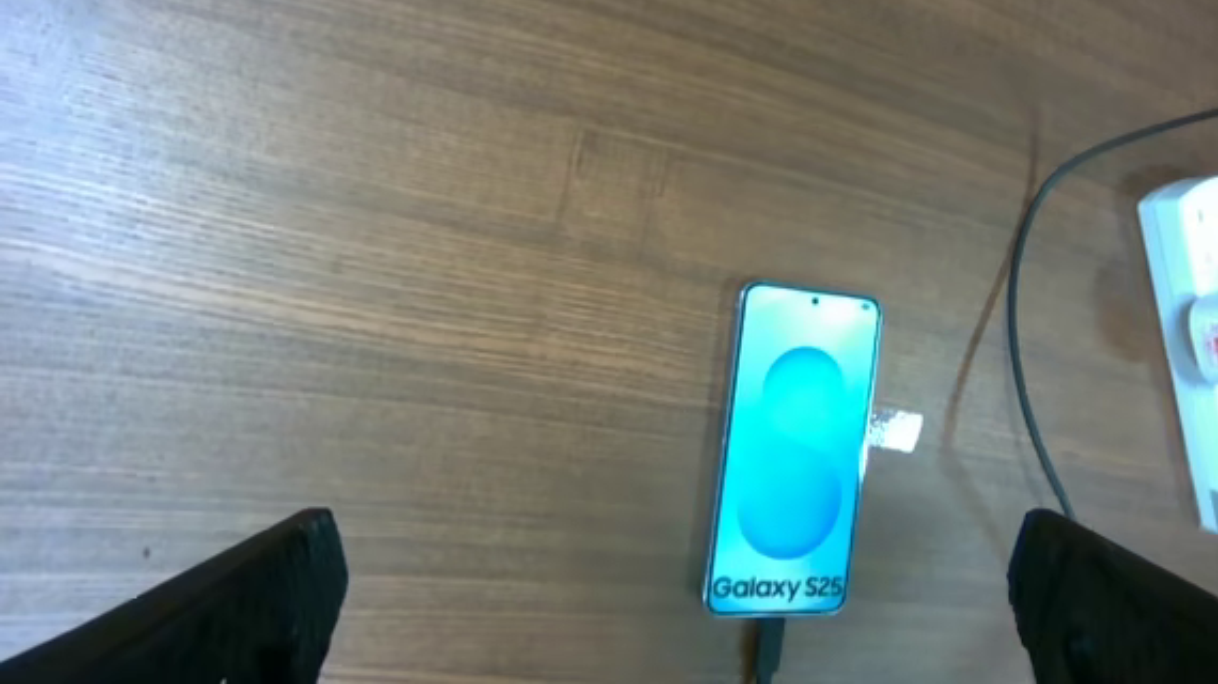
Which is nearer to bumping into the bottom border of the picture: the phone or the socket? the phone
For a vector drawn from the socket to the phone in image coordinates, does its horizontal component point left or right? left
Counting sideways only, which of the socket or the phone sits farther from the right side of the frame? the phone
